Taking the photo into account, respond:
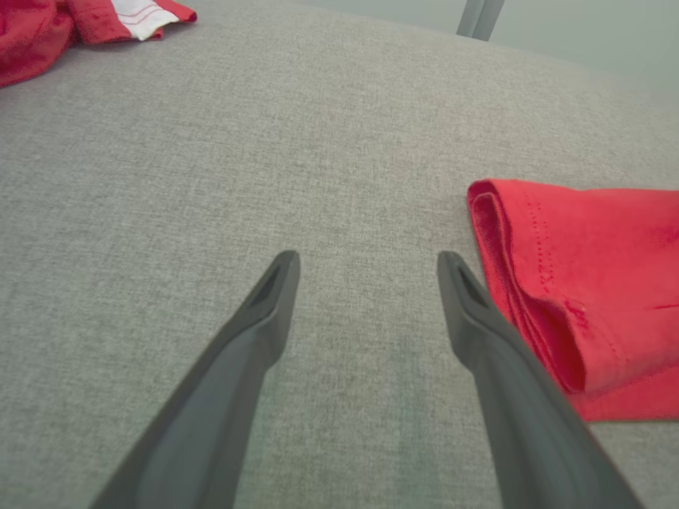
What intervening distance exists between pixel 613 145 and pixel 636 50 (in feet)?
2.143

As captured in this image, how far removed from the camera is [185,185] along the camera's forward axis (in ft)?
0.504

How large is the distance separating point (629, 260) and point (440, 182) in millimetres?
88

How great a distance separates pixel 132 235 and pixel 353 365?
3.86 inches

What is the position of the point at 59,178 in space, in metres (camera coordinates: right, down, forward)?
(-0.118, -0.032, 0.148)

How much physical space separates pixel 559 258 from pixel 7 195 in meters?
0.225

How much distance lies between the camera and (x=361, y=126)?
193 millimetres

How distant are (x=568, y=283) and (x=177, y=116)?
198mm

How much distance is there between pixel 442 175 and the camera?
177 millimetres

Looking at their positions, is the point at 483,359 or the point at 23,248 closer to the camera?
the point at 483,359

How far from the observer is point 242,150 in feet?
0.558

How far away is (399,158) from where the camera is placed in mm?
180

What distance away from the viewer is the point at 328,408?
114 millimetres

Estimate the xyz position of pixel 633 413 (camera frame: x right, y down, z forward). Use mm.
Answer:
(107, 58, 119)

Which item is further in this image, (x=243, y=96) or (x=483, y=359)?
(x=243, y=96)

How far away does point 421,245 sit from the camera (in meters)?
0.150

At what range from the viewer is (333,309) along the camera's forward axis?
0.130 m

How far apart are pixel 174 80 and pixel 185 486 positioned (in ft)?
0.688

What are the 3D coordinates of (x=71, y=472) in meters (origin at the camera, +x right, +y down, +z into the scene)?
(-0.075, 0.061, 0.099)

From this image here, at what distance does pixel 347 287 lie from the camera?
135 mm

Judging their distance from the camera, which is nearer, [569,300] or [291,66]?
[569,300]

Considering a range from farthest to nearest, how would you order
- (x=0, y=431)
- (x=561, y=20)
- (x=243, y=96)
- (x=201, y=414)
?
(x=561, y=20) → (x=243, y=96) → (x=0, y=431) → (x=201, y=414)

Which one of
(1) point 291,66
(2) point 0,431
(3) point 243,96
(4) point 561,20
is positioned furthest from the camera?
(4) point 561,20
